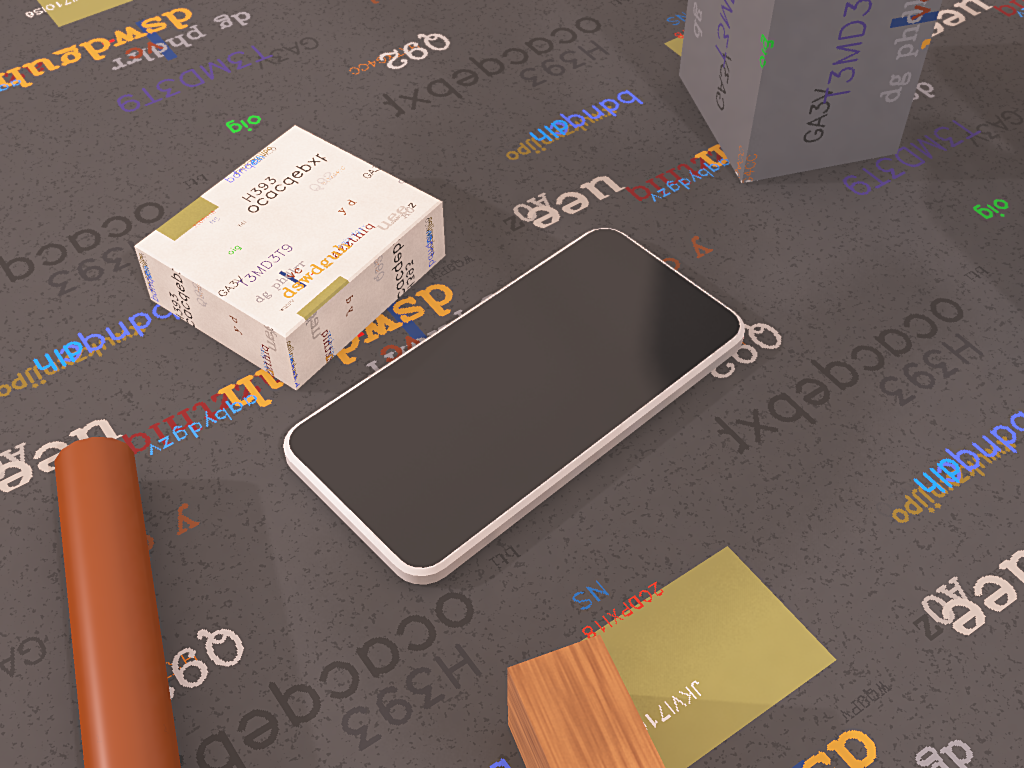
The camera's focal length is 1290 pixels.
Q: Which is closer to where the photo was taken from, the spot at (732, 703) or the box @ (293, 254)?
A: the spot at (732, 703)
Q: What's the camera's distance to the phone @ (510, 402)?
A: approximately 0.44 m
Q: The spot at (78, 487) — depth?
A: approximately 0.39 m
